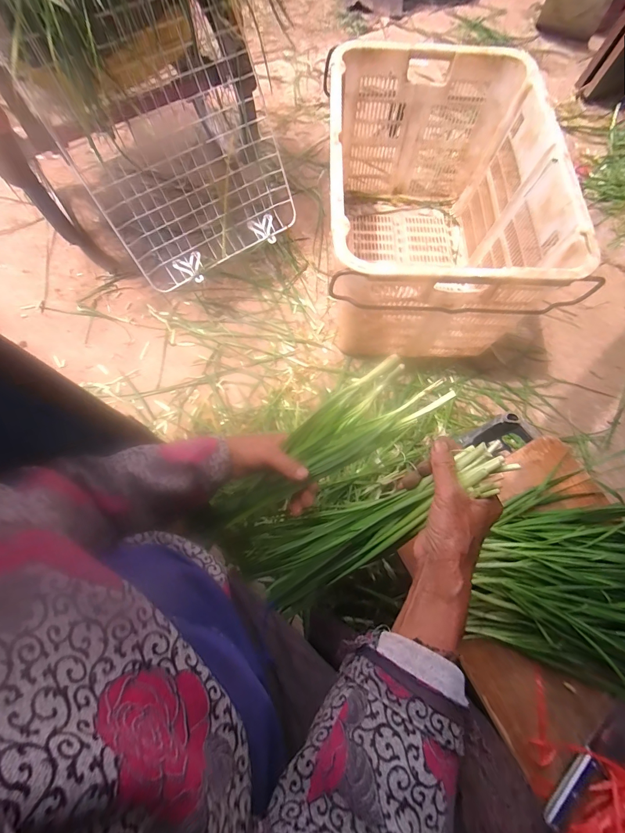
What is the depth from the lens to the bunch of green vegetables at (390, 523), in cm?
38.2
